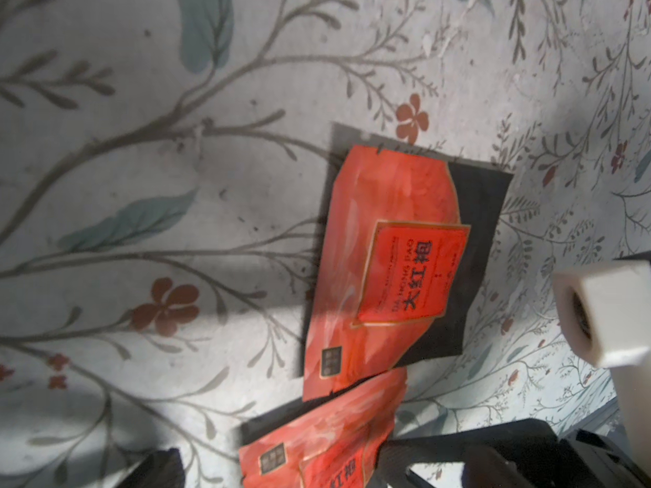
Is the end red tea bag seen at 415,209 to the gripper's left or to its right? right
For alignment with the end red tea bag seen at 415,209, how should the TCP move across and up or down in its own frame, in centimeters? right: 3.3cm, up: 5.0cm
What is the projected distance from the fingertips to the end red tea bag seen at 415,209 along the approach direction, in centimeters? 5.3cm
